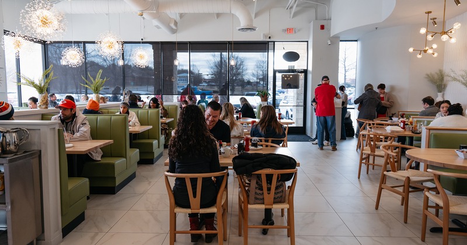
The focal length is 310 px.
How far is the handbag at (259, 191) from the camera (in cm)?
268.4
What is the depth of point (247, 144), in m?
3.36
